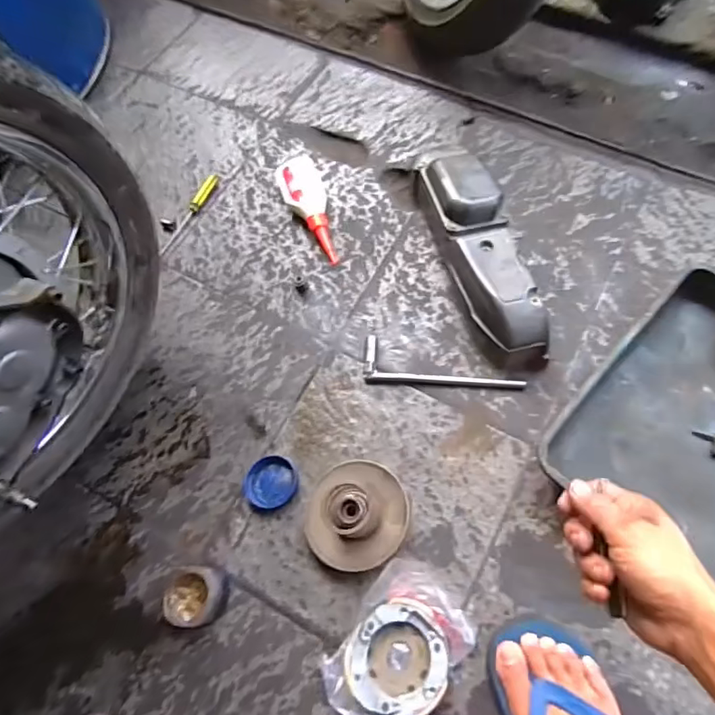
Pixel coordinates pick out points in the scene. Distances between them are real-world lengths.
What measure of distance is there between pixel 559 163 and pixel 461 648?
674 mm

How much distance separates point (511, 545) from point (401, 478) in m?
0.15

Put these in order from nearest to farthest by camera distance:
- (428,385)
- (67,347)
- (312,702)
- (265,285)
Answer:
1. (67,347)
2. (312,702)
3. (428,385)
4. (265,285)

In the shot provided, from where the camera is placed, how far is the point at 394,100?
86.1cm

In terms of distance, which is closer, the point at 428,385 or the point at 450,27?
the point at 428,385

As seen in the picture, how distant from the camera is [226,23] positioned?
3.264 ft

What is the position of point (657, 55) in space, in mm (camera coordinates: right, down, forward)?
(545, -547, 854)

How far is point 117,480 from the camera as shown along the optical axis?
2.358ft

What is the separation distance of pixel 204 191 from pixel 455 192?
0.41m

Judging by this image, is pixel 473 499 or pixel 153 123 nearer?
pixel 473 499

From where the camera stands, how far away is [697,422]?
1.957 feet

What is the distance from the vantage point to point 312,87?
900 mm

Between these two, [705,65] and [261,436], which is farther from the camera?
[705,65]

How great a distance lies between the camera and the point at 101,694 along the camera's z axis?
635 millimetres

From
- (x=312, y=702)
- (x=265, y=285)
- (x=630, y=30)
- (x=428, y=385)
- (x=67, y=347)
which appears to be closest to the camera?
(x=67, y=347)

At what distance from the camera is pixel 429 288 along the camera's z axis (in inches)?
28.85

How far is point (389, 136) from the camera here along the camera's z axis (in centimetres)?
84.1

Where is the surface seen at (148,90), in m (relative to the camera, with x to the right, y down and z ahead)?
(-0.358, -0.472, 0.958)

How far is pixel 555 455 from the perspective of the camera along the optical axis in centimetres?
61.3

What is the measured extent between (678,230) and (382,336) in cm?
45.5

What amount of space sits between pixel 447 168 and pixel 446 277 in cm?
15.1

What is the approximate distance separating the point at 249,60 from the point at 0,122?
1.985 ft

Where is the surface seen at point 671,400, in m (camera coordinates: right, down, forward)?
(0.391, 0.052, 0.609)
